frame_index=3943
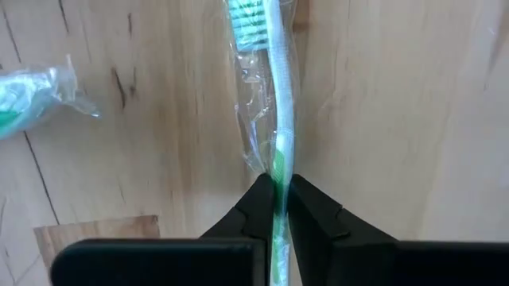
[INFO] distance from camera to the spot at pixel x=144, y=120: 63 mm.
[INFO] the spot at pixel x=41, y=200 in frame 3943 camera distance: 66 mm.
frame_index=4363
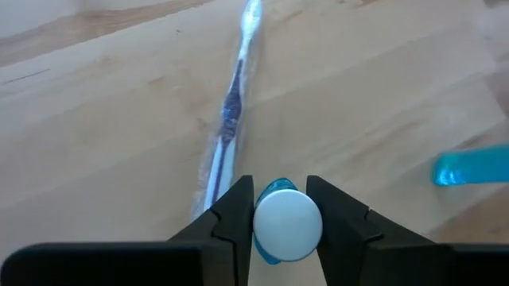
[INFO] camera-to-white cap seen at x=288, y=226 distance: 82 mm.
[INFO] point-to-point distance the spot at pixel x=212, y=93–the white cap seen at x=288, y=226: 125 mm.
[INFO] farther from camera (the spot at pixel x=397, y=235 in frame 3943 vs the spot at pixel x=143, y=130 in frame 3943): The spot at pixel x=397, y=235 in frame 3943.
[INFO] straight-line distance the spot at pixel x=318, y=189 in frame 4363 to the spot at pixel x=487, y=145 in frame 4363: 203 mm.
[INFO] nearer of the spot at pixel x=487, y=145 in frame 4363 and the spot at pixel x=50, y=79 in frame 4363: The spot at pixel x=50, y=79 in frame 4363.
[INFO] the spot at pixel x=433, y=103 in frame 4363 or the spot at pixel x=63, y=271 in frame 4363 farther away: The spot at pixel x=433, y=103 in frame 4363.
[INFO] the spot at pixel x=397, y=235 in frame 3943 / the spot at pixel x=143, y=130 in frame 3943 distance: 94 mm.
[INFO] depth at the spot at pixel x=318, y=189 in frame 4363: 89 mm.
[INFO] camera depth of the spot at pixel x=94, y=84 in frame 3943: 59 mm.
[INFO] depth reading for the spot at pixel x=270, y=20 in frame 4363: 201 mm.
